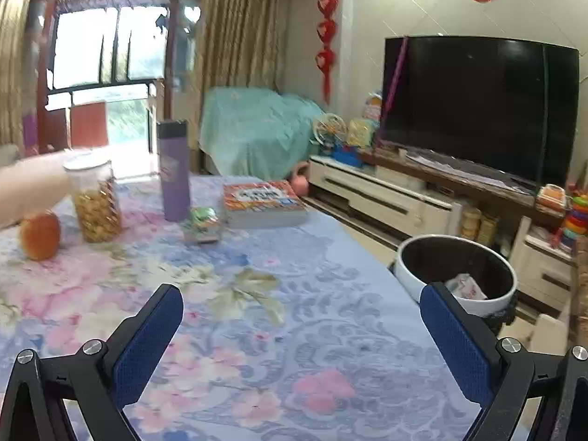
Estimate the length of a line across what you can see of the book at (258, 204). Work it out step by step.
Real span ~ 15.4 cm
Edge pixels: (224, 207), (302, 202)
Span in pixels = sqrt((302 - 224)**2 + (207 - 202)**2) = 78 px
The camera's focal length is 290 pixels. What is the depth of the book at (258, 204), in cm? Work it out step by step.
Distance = focal length * real span / span in pixels = 290 * 15.4 / 78 = 57.3 cm
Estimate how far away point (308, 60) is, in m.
2.387
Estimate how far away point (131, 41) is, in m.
2.846
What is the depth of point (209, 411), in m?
0.181
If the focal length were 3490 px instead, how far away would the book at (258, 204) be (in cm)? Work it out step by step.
Distance = focal length * real span / span in pixels = 3490 * 15.4 / 78 = 689.1 cm
